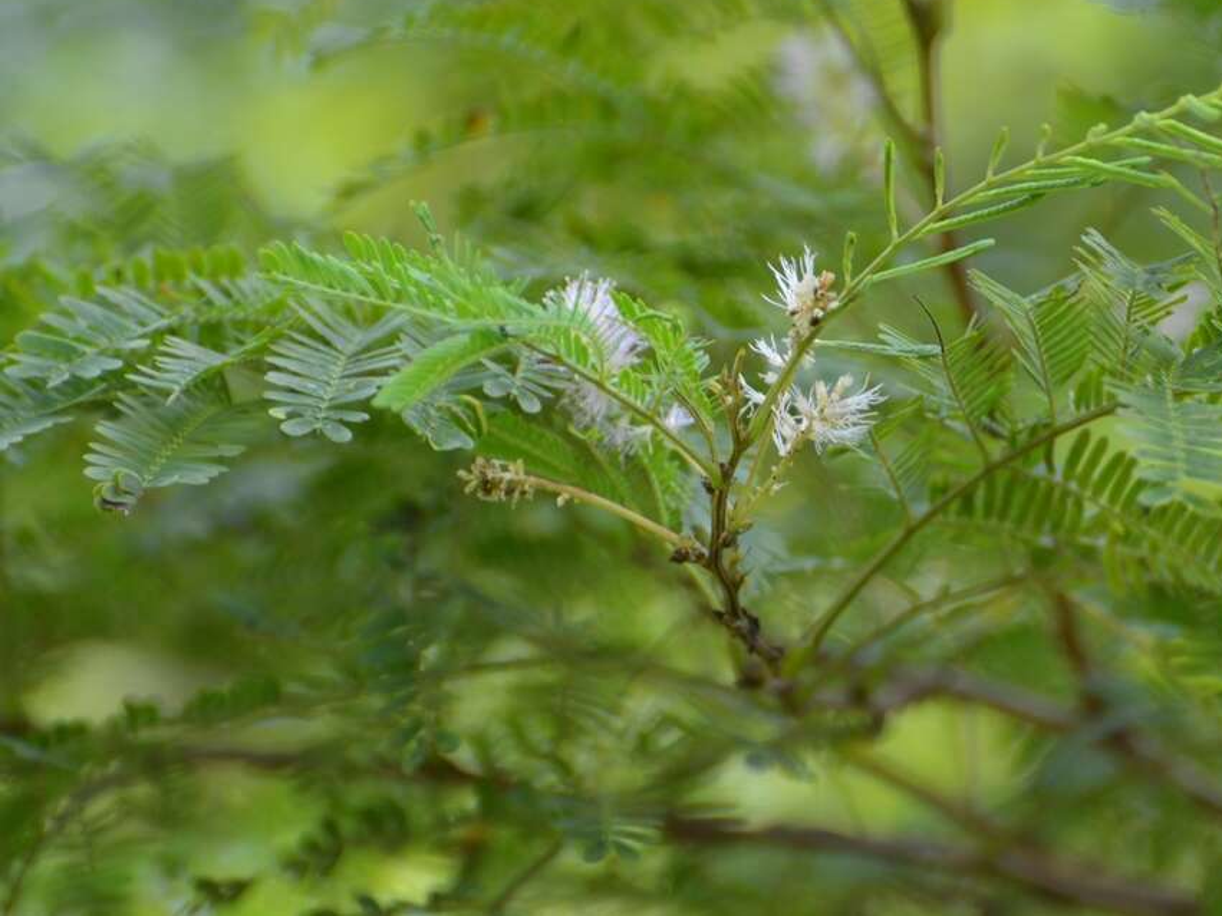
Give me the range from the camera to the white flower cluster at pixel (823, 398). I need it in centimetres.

about 32.0 centimetres

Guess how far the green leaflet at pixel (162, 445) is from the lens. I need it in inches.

about 13.1 inches

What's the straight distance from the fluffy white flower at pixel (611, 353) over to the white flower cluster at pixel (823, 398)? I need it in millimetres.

about 32 millimetres

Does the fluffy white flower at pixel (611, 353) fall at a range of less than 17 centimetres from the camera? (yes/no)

no

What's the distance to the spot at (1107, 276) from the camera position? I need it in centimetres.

about 32.1 centimetres

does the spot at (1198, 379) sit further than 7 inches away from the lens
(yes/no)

yes

